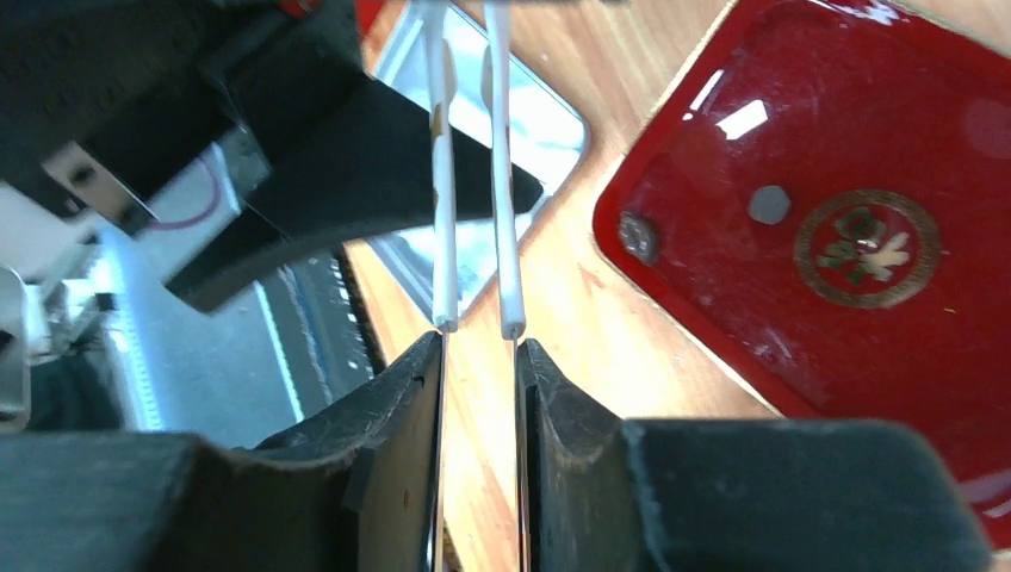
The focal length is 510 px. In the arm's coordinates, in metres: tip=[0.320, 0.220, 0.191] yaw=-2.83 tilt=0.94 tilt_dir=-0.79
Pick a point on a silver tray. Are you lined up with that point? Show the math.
Silver tray: at (549, 134)
Where the gripper would land if lowered vertically: (642, 296)
Gap right in the picture ≈ -0.066 m
Gap up in the picture ≈ 0.099 m
Picture right, in the arm's axes = (cos(yaw), sin(yaw)) = (cos(-2.83), sin(-2.83)) = (-0.952, -0.307)
Picture up, in the arm's axes = (-sin(yaw), cos(yaw)) = (0.307, -0.952)
Move = gap right × picture right + gap up × picture up = -0.066 × (-0.952, -0.307) + 0.099 × (0.307, -0.952) = (0.093, -0.074) m
Target = tip + move = (0.320, 0.220) + (0.093, -0.074) = (0.413, 0.146) m
Distance to move = √(0.093² + (-0.074)²) = 0.119 m
Lined up (within 0.02 m)? 0.119 ≥ 0.02, so no
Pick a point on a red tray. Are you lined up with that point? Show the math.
Red tray: at (837, 101)
Where the gripper would land if lowered vertically: (642, 296)
Gap right in the picture ≈ 0.089 m
Gap up in the picture ≈ 0.095 m
Picture right, in the arm's axes = (cos(yaw), sin(yaw)) = (cos(-2.83), sin(-2.83)) = (-0.952, -0.307)
Picture up, in the arm's axes = (-sin(yaw), cos(yaw)) = (0.307, -0.952)
Move = gap right × picture right + gap up × picture up = 0.089 × (-0.952, -0.307) + 0.095 × (0.307, -0.952) = (-0.056, -0.118) m
Target = tip + move = (0.320, 0.220) + (-0.056, -0.118) = (0.264, 0.102) m
Distance to move = √((-0.056)² + (-0.118)²) = 0.131 m
Lined up (within 0.02 m)? 0.131 ≥ 0.02, so no
